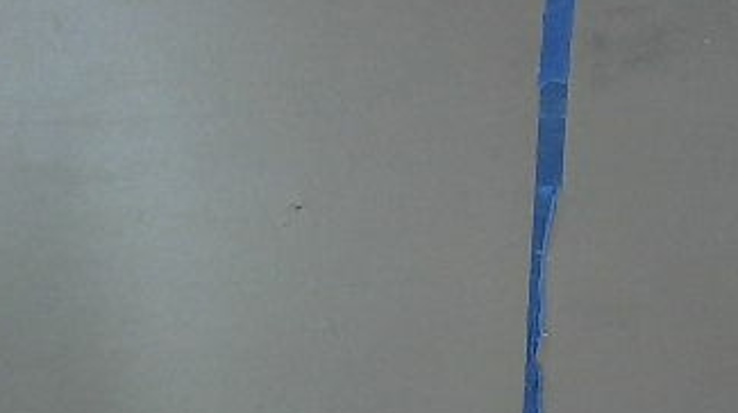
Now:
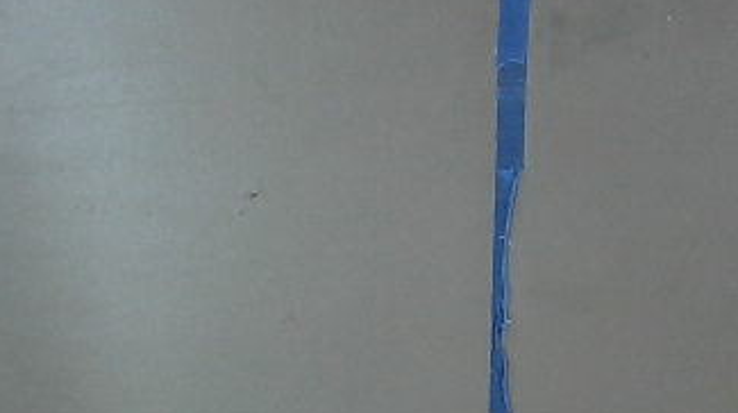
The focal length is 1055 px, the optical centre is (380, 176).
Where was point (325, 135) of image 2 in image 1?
[370, 150]
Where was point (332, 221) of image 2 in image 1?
[374, 234]
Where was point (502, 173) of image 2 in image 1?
[541, 190]
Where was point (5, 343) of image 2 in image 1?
[50, 350]
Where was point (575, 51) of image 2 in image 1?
[615, 71]
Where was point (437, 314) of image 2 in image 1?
[474, 327]
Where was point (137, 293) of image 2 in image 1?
[181, 303]
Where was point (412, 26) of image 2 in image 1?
[457, 45]
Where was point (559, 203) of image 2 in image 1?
[596, 219]
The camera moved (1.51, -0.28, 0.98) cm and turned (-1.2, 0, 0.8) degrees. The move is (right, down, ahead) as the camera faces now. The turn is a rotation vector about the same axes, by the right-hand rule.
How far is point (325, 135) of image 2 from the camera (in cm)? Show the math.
Match in image 1: (370, 150)
Lens distortion: small
Without the rotation = (370, 150) rotated by (1.2, 0, -0.8) degrees = (369, 128)
Shift in x = 369 − 325 = 44 px
Pixels from centre = 369 − 380 = -11 px
Depth = (focal length × move right − pixels from centre × move ahead) / shift = (1055 × 1.51 − (-11) × 0.98) / 44 = (1593.05 − (-10.78)) / 44 = 1603.83 / 44 = 36.5 cm
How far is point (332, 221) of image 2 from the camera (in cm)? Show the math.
Match in image 1: (374, 234)
Lens distortion: small
Without the rotation = (374, 234) rotated by (1.2, 0, -0.8) degrees = (375, 212)
Shift in x = 375 − 332 = 43 px
Pixels from centre = 375 − 380 = -5 px
Depth = (focal length × move right − pixels from centre × move ahead) / shift = (1055 × 1.51 − (-5) × 0.98) / 43 = (1593.05 − (-4.9)) / 43 = 1597.95 / 43 = 37.2 cm
